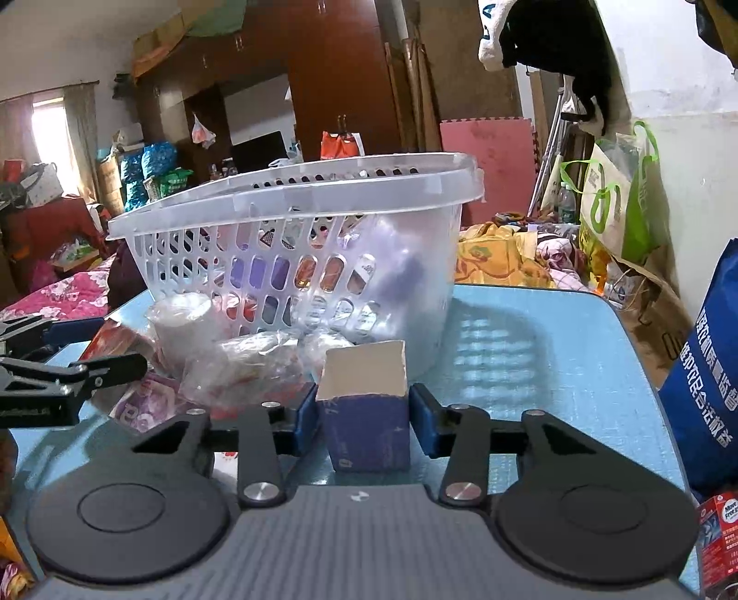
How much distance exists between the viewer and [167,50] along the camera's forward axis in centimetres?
219.6

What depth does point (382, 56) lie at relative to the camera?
1.853 metres

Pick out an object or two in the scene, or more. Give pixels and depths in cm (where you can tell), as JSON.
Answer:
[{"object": "red packet", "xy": [719, 535]}, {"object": "dark blue box", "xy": [369, 429], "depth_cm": 11.7}, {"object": "pink packet", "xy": [142, 406], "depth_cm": 16.9}, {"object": "blue bag", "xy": [711, 383]}, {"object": "basket", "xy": [300, 221]}]

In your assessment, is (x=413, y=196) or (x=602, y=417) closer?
(x=413, y=196)

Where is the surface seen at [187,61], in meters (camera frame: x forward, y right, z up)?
(2.234, -1.627, 2.275)

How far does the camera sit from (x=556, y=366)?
0.205 meters

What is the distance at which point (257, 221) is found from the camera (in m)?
0.172

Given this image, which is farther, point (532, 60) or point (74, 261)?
point (74, 261)

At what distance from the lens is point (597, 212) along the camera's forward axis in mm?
741

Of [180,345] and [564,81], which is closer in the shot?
[180,345]

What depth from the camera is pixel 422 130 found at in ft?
7.578

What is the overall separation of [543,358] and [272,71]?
3111 millimetres

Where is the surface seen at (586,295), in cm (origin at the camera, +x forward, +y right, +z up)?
(28.0, 21.1, 1.4)

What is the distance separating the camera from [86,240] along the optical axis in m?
2.301

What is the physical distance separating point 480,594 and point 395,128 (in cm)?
242.7

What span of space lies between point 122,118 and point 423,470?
4379mm

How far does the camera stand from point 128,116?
2.773m

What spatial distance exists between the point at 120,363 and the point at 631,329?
96.8 cm
